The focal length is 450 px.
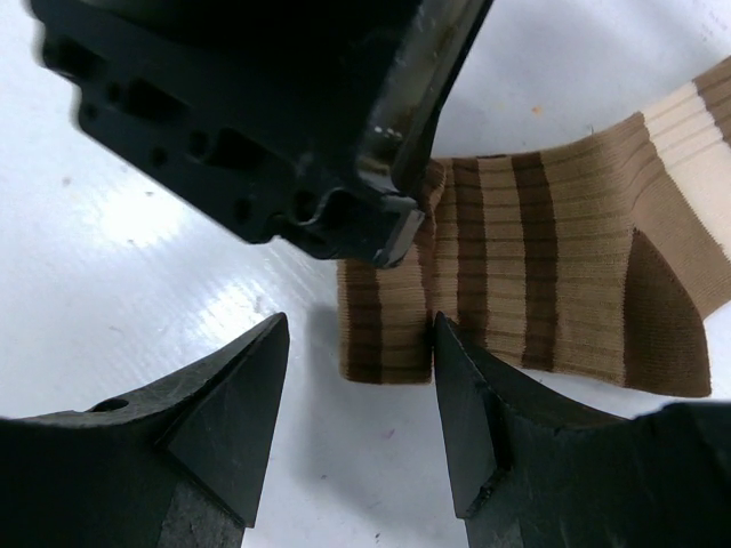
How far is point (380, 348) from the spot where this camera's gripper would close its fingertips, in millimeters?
10

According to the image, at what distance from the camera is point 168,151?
72 millimetres

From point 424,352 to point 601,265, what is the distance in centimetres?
6.8

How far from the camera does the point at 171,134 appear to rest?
0.07 meters

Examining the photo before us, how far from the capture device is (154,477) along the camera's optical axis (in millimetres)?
62

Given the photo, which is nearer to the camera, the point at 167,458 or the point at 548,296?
the point at 167,458

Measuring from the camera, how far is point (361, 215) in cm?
6.1

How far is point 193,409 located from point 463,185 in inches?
4.80

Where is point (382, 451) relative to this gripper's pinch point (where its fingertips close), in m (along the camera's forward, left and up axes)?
(0.018, -0.008, -0.049)

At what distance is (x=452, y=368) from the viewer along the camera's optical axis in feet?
0.36

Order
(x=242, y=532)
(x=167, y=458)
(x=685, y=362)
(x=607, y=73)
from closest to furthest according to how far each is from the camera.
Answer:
1. (x=167, y=458)
2. (x=242, y=532)
3. (x=685, y=362)
4. (x=607, y=73)

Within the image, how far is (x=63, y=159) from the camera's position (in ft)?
0.58

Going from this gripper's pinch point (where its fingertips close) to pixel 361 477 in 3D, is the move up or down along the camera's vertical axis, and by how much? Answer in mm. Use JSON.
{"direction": "down", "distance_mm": 59}

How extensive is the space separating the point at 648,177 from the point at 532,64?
0.198 ft

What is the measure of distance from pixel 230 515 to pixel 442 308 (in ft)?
0.32

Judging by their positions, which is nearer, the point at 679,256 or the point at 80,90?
the point at 80,90

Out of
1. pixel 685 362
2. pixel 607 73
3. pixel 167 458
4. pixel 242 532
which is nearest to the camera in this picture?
pixel 167 458

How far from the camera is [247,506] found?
10.4 cm

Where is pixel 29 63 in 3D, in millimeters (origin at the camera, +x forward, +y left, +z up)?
(178, 138, 83)

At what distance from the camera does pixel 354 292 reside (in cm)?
15.1

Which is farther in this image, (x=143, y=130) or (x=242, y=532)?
(x=242, y=532)

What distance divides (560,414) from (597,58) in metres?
0.15

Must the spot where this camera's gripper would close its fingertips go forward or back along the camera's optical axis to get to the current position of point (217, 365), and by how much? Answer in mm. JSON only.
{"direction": "back", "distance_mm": 50}

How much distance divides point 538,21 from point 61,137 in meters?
0.19

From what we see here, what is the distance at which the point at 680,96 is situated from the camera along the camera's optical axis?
16.9 cm

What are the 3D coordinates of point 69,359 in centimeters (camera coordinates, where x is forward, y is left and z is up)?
(17.3, 11.9, -3.4)

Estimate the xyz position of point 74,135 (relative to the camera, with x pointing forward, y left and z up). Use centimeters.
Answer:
(17.6, 11.9, 5.4)
